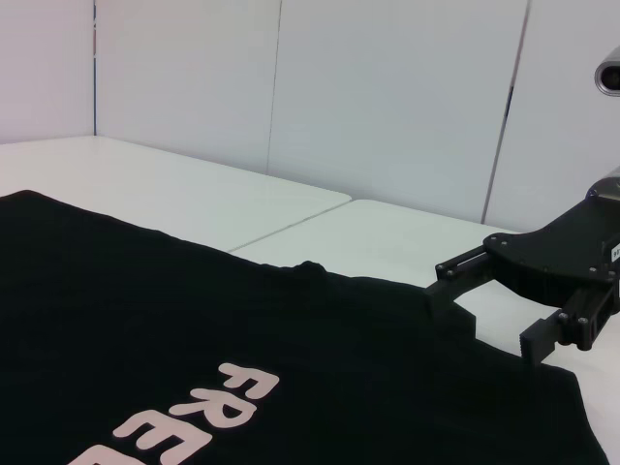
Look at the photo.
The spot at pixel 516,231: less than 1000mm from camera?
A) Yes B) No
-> A
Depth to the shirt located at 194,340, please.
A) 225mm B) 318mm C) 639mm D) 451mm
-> D
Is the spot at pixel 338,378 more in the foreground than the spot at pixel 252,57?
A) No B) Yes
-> B
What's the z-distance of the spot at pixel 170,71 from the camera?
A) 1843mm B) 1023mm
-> B
